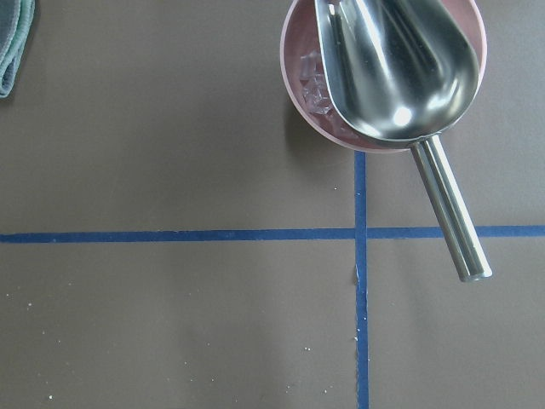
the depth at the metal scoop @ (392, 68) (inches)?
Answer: Roughly 10.9 inches.
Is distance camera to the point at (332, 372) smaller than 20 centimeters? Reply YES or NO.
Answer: NO.
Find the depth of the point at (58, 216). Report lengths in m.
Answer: The camera is 0.373 meters from the point at (58, 216).
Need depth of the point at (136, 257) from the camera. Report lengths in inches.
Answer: Looks like 14.5 inches.
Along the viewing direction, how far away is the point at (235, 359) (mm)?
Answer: Maybe 363 millimeters.
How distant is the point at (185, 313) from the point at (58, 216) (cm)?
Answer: About 15.2 centimeters.
